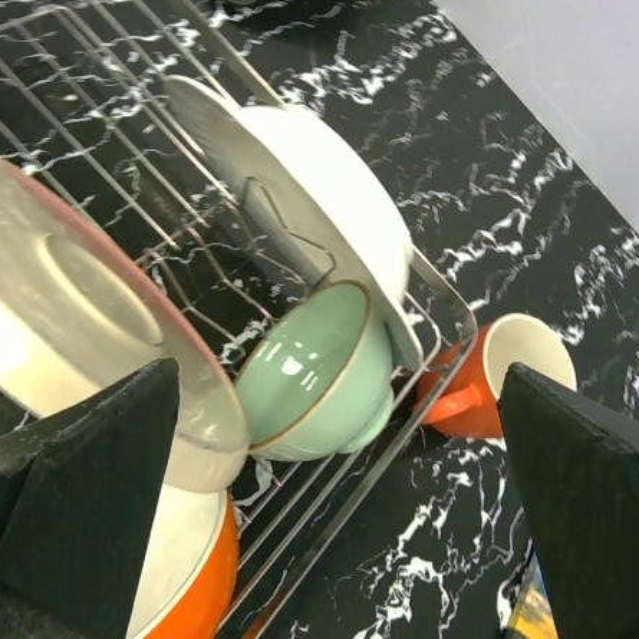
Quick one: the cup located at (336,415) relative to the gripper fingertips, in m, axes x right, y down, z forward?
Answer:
(0.000, 0.039, 0.135)
